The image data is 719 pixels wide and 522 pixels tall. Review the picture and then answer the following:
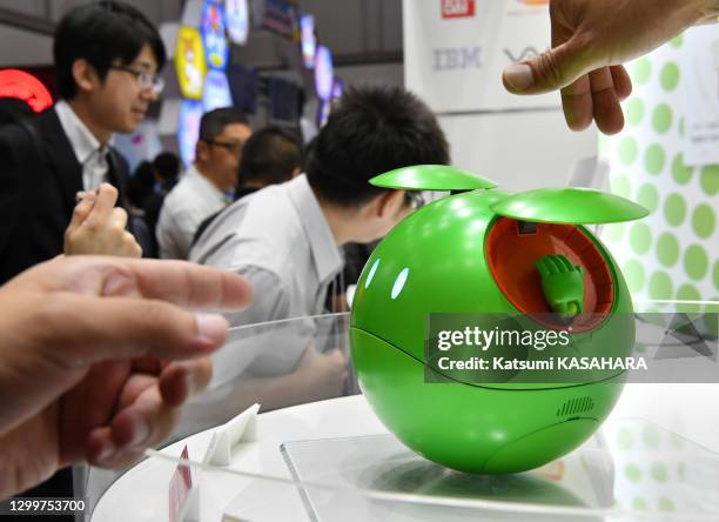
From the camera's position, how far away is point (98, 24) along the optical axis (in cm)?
195

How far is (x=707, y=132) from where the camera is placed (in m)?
2.44

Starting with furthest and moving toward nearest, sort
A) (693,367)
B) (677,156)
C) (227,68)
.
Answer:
1. (227,68)
2. (677,156)
3. (693,367)

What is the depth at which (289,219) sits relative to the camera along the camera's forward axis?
1678mm

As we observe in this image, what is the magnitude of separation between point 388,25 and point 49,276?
912 centimetres

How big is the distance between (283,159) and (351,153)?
1100mm

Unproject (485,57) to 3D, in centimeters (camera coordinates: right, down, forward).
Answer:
(46, -74, 292)

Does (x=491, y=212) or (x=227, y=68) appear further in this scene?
(x=227, y=68)

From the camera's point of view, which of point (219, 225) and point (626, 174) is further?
point (626, 174)

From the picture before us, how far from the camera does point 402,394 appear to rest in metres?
0.67

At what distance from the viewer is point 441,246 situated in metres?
0.67

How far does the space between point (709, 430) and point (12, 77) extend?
4.88ft

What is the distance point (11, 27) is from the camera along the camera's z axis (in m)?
6.11

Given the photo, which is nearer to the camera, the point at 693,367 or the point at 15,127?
the point at 693,367

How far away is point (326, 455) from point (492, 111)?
238cm

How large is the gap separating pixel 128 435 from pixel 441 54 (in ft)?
8.71

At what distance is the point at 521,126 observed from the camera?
2945 millimetres

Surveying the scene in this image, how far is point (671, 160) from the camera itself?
2.67 meters

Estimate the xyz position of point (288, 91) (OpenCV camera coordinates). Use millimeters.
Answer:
(-653, -1559, 7375)

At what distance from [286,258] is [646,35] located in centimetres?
89

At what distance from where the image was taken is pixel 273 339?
3.44 ft

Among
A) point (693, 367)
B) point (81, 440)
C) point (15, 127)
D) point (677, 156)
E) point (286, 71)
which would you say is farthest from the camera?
point (286, 71)

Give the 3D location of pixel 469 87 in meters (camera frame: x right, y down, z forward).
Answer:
(0.40, -0.64, 2.95)
